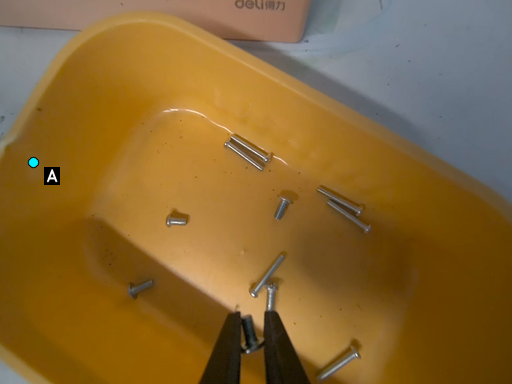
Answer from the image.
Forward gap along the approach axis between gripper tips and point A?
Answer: 4.6 cm
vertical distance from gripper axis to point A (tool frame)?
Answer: 5.1 cm up
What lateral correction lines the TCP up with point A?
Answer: 11.3 cm left
